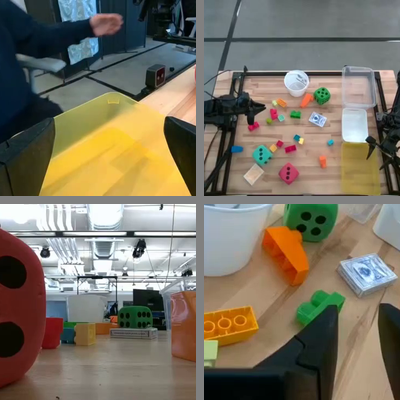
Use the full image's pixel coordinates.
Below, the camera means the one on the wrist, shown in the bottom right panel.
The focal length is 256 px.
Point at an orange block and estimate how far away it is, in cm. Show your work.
Pixel: (286, 252)
Opposite edges: (275, 262), (301, 243)
Span in the image = √((301 − 275)² + (262 − 243)²) = 32 px
Actual span ≈ 4.9 cm
Depth = focal length × actual span ÷ span in the image = 256 × 4.9 ÷ 32 = 39.2 cm
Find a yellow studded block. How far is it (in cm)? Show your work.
Pixel: (223, 324)
Opposite edges: (221, 310), (226, 344)
Span in the image = √((226 − 221)² + (344 − 310)²) = 34 px
Actual span ≈ 3.7 cm
Depth = focal length × actual span ÷ span in the image = 256 × 3.7 ÷ 34 = 27.9 cm
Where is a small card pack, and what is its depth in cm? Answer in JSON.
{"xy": [366, 273], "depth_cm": 42.3}
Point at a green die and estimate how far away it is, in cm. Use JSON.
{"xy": [312, 209], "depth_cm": 40.8}
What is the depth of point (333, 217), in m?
0.429
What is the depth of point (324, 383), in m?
0.069
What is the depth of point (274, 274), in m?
0.374
